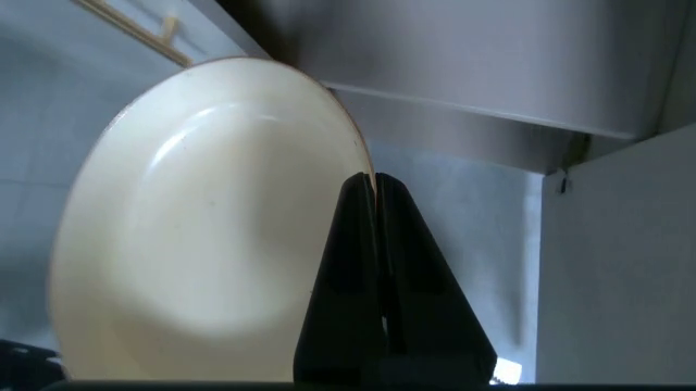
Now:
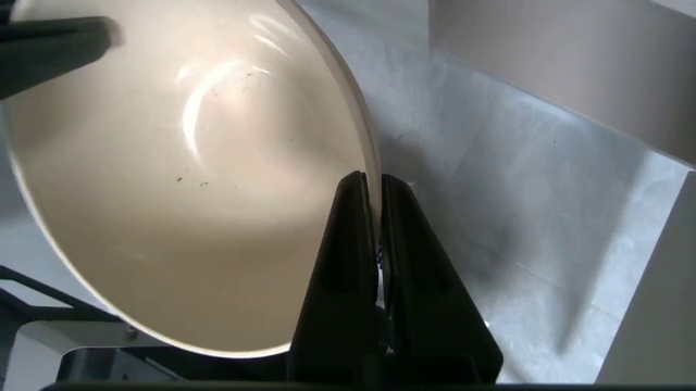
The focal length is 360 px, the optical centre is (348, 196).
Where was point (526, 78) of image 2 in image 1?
[416, 139]
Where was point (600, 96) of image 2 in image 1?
[468, 140]
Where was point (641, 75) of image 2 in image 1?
[488, 122]
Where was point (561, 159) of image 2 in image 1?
[468, 189]
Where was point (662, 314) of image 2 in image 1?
[550, 287]
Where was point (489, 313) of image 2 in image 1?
hidden
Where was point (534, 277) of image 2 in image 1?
[479, 287]
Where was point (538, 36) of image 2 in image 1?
[415, 110]
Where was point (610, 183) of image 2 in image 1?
[508, 199]
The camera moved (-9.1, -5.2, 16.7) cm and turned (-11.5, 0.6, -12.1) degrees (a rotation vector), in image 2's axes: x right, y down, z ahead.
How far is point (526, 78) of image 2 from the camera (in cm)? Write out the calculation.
In image 1: (416, 139)
Lens distortion: small
Corrected for the turn = (416, 139) rotated by (11.5, -0.6, 12.1) degrees = (434, 79)
Parallax in x = 434 − 526 = -92 px
Pixels from centre = 434 − 348 = 86 px
Depth = (focal length × move right − pixels from centre × move ahead) / parallax = (360 × (-9.1) − 86 × 16.7) / (-92) = (-3276 − 1436.2) / (-92) = -4712.2 / (-92) = 51.2 cm
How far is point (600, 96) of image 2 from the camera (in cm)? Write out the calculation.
In image 1: (468, 140)
Lens distortion: small
Corrected for the turn = (468, 140) rotated by (11.5, -0.6, 12.1) degrees = (486, 91)
Parallax in x = 486 − 600 = -114 px
Pixels from centre = 486 − 348 = 138 px
Depth = (focal length × move right − pixels from centre × move ahead) / parallax = (360 × (-9.1) − 138 × 16.7) / (-114) = (-3276 − 2304.6) / (-114) = -5580.6 / (-114) = 49.0 cm
